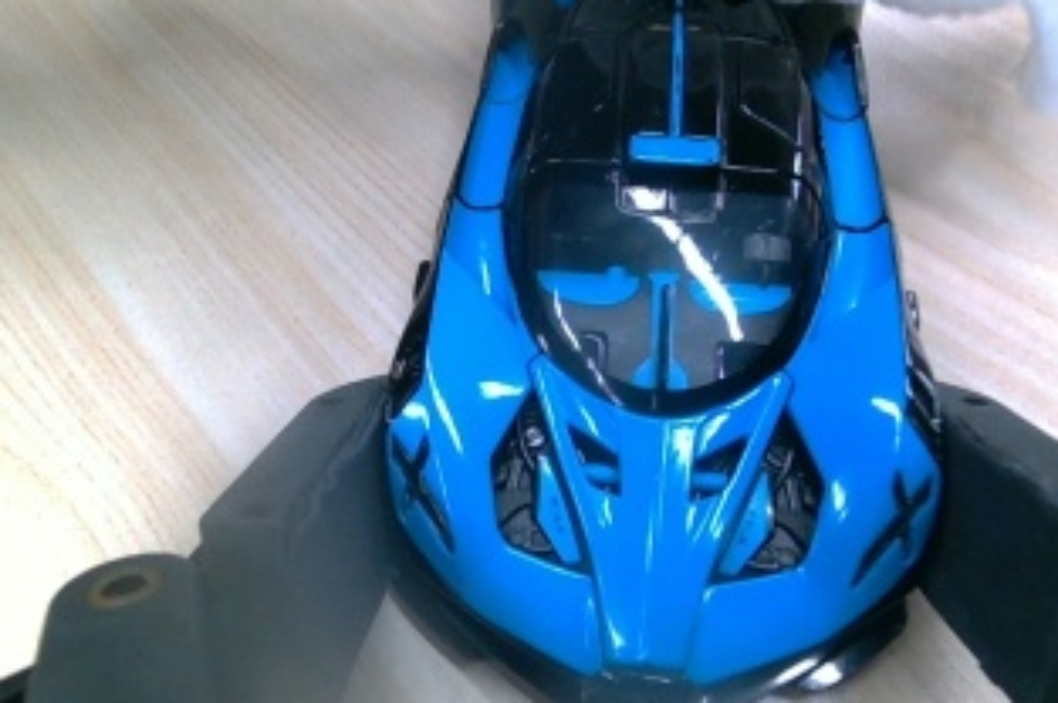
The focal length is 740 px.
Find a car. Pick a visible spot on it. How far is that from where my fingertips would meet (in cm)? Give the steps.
Where the fingertips would meet: at (635, 423), depth ≈ 11.2 cm
Car: at (664, 437), depth ≈ 8.7 cm
Ahead = object depth - fingertip depth = 8.7 - 11.2 = -2.5 cm
Right of the fingertips ≈ 0.1 cm
Down from the fingertips ≈ 0.0 cm
Distance = √(ahead² + right² + down²) = √((-2.5)² + 0.1² + 0.0²) = 2.5 cm
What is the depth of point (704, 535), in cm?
8.3
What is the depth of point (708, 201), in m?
0.096
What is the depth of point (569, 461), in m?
0.087
